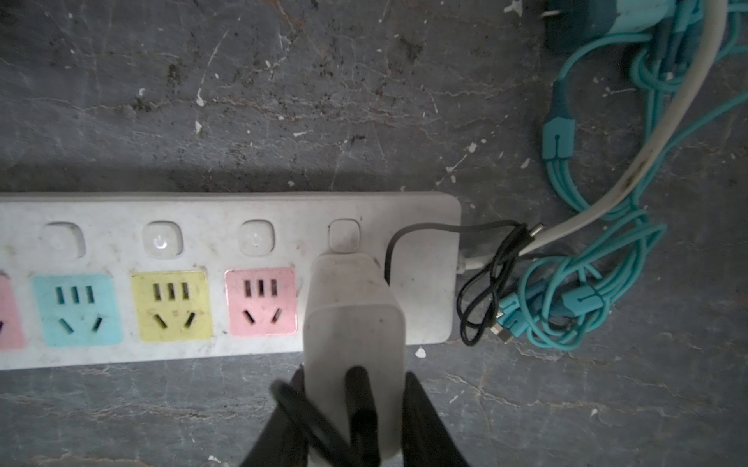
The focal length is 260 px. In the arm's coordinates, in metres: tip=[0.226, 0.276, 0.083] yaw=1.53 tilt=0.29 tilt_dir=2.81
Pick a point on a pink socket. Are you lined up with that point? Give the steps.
Pink socket: at (261, 301)
Where the gripper would land: (345, 294)
Offset right in the picture ≈ -0.044 m
Offset up in the picture ≈ 0.012 m (measured parallel to the ground, though from here the point appears below the landing spot)
Picture right, in the arm's axes = (cos(yaw), sin(yaw)) = (cos(1.53), sin(1.53)) = (0.041, 0.999)
Picture up, in the arm's axes = (-sin(yaw), cos(yaw)) = (-0.999, 0.041)
Move = offset right × picture right + offset up × picture up = -0.044 × (0.041, 0.999) + 0.012 × (-0.999, 0.041) = (-0.014, -0.043) m
Target = tip + move = (0.226, 0.276) + (-0.014, -0.043) = (0.212, 0.233) m
Length of the move = √((-0.014)² + (-0.043)²) = 0.045 m
Lined up (within 0.02 m)? 0.045 ≥ 0.02, so no
